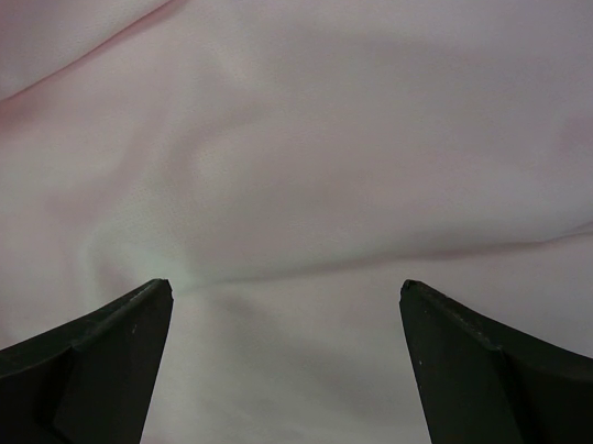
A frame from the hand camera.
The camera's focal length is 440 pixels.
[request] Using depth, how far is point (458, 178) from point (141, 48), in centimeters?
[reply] 13.1 centimeters
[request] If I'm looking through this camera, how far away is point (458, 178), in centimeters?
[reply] 15.9 centimeters
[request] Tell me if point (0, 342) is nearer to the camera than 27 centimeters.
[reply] yes
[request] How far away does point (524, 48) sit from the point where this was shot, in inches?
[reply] 5.9 inches
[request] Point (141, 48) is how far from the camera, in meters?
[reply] 0.170 meters
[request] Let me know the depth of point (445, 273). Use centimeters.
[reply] 16.4 centimeters
